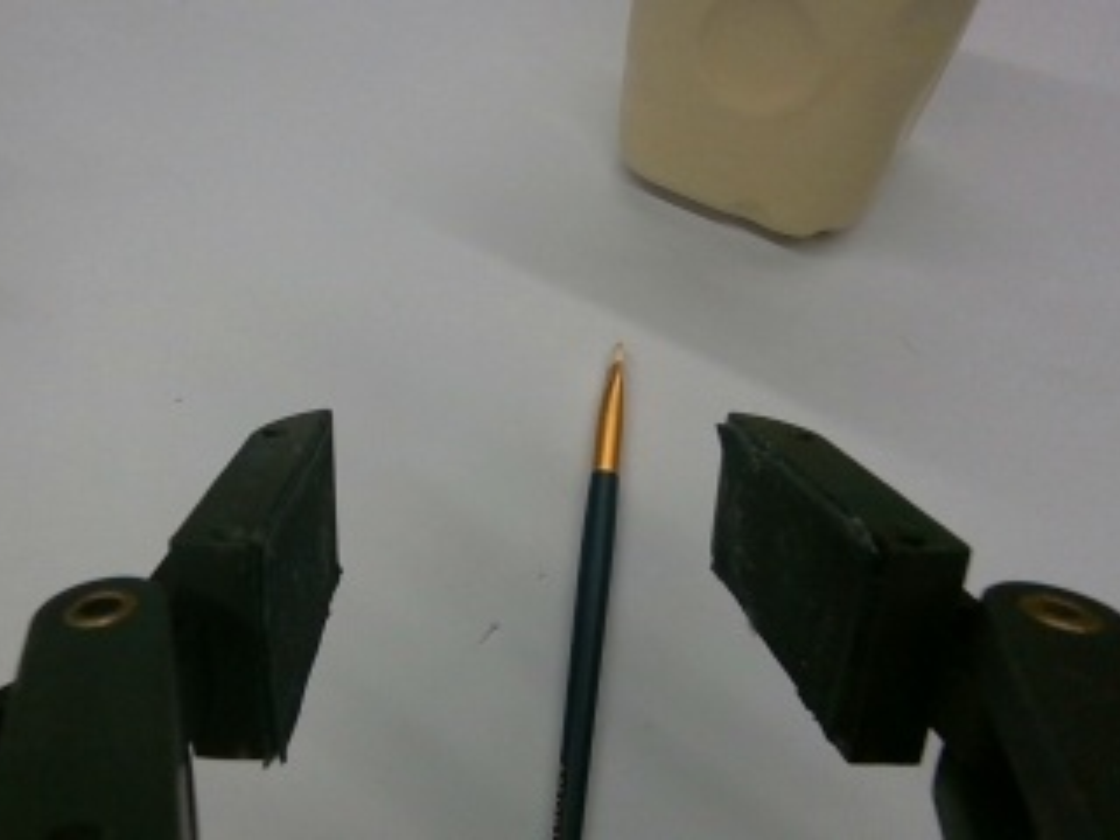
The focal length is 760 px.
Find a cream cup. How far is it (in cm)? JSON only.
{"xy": [789, 106], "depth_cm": 20.0}
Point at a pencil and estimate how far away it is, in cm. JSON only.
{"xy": [589, 593], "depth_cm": 18.3}
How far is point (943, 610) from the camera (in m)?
0.069
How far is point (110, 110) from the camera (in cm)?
30.3
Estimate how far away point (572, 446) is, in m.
0.208
